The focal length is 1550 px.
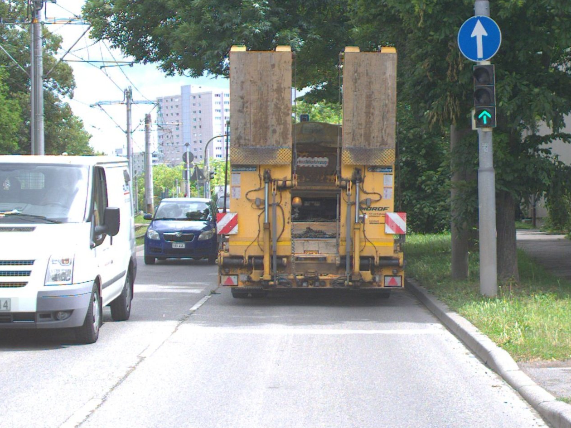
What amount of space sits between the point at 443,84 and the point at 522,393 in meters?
10.2

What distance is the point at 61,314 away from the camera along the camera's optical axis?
636 inches

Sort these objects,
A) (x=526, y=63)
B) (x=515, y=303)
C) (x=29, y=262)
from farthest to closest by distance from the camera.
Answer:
(x=526, y=63)
(x=515, y=303)
(x=29, y=262)

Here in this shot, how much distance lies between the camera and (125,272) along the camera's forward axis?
675 inches

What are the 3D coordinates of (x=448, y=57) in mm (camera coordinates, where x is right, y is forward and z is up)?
(2270, 21567, 2169)

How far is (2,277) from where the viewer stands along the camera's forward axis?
15480 millimetres

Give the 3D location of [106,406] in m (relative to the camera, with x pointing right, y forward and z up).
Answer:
(-1.29, 11.24, -1.39)

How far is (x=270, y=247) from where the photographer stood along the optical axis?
20444 mm

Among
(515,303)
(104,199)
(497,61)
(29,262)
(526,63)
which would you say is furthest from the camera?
(526,63)

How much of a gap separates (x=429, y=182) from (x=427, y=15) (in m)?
29.0

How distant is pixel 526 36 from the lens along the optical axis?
2097 cm

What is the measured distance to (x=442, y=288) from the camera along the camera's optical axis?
2282cm

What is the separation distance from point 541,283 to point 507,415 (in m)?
11.8

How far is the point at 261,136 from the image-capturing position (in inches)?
803

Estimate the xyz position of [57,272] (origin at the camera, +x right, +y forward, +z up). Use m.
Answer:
(-2.25, 15.45, -0.58)

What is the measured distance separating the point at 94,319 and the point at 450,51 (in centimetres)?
777

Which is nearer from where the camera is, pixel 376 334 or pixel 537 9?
pixel 376 334

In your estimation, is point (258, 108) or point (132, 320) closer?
point (132, 320)

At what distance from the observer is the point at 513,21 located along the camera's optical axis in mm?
23177

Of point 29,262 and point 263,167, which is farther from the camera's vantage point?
point 263,167

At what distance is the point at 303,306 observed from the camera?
69.5 ft

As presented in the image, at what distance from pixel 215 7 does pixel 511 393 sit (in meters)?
16.7

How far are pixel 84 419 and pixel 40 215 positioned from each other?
5.72 m
